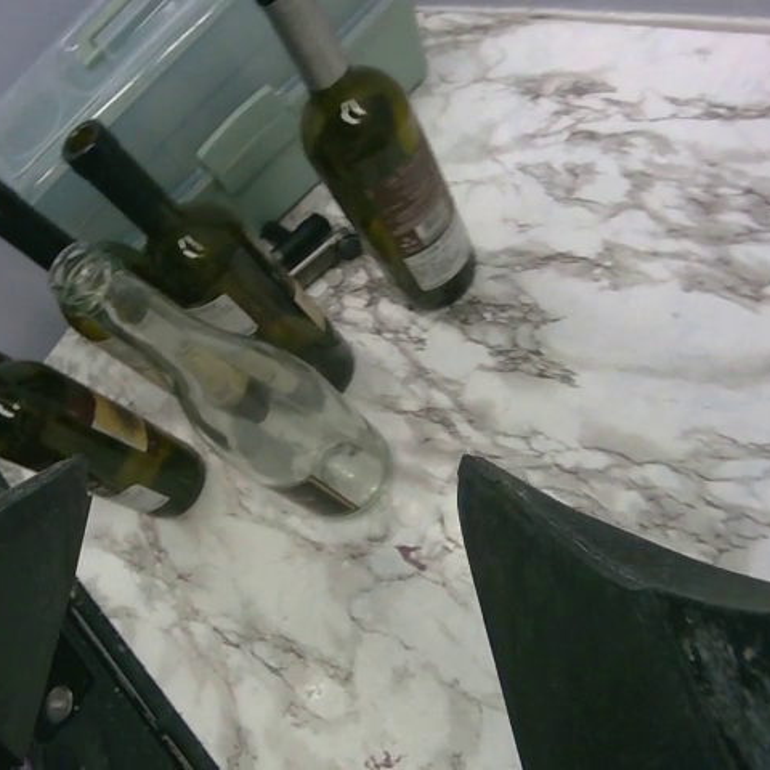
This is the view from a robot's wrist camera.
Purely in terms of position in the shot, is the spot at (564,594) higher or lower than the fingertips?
Lower
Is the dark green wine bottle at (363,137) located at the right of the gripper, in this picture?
Yes
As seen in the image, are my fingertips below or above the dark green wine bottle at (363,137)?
Below
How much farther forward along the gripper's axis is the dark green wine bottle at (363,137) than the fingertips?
28.1cm
